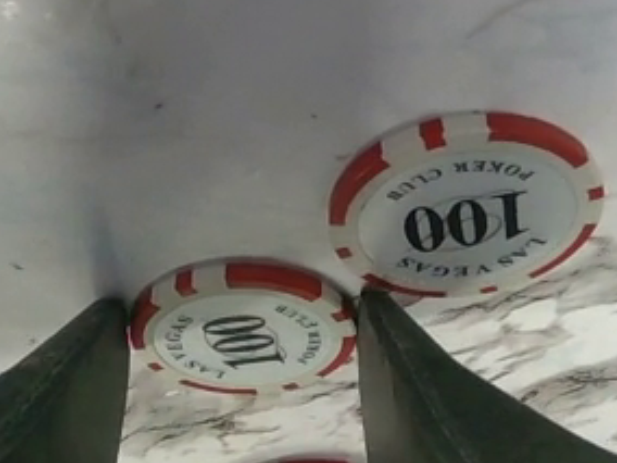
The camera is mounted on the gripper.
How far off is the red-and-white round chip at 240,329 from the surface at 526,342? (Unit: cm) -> 5.4cm.
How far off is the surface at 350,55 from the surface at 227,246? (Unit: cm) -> 4.3cm.
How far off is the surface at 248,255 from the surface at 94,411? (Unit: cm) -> 3.8cm.
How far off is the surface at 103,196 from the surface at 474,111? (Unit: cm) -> 5.4cm.
